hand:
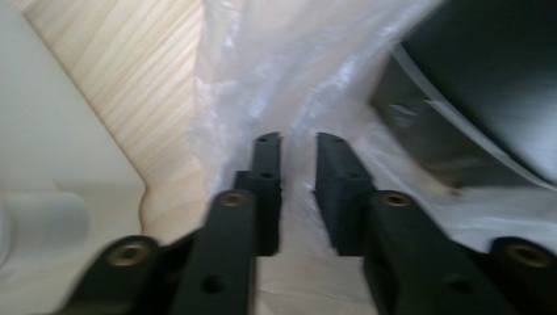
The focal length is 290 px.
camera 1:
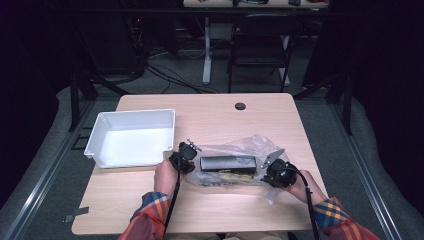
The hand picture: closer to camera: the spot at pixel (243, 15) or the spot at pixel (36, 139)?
the spot at pixel (36, 139)

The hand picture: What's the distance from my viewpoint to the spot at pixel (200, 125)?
137 millimeters

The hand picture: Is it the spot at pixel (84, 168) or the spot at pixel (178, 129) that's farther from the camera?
the spot at pixel (178, 129)

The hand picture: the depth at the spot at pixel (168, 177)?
140 millimeters

